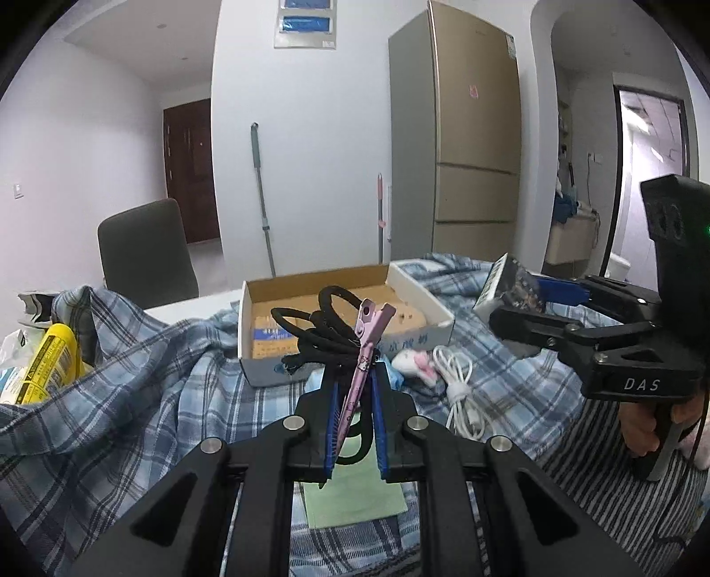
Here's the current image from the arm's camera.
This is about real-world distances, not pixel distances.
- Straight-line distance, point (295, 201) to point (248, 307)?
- Estimated: 112.0 centimetres.
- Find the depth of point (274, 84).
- Roughly 101.2 centimetres from the viewpoint.
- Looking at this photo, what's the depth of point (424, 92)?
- 90.0 centimetres from the camera.
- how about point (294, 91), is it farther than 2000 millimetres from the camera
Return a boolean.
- false
